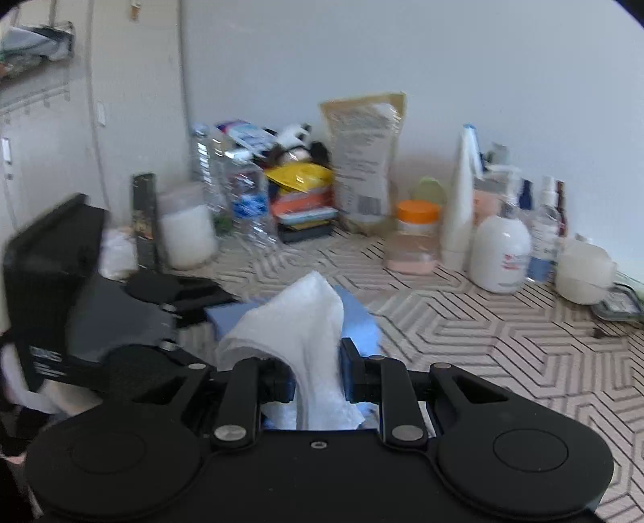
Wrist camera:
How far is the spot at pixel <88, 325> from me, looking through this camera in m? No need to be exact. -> around 0.13 m
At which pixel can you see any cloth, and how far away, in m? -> <306, 322>, 0.13 m
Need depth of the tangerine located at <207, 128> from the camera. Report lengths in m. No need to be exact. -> I don't see a tangerine.
